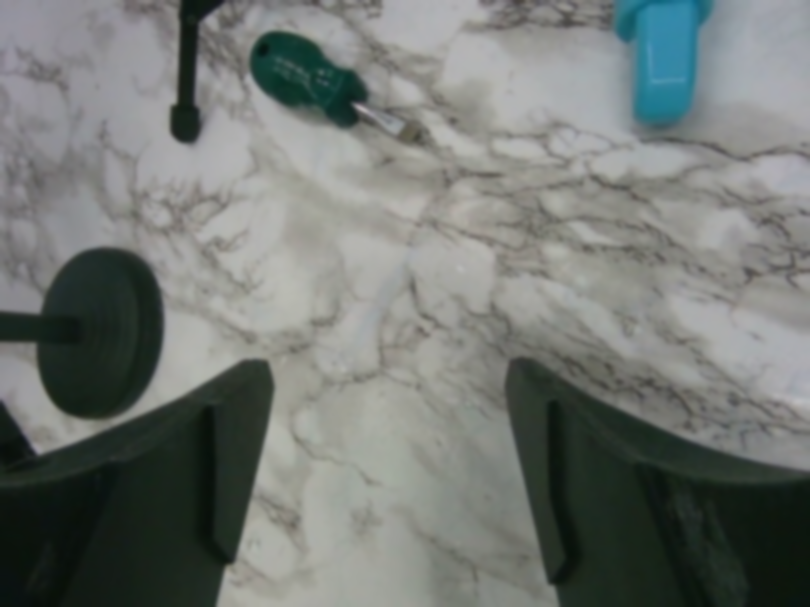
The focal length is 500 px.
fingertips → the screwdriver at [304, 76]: 15.9 cm.
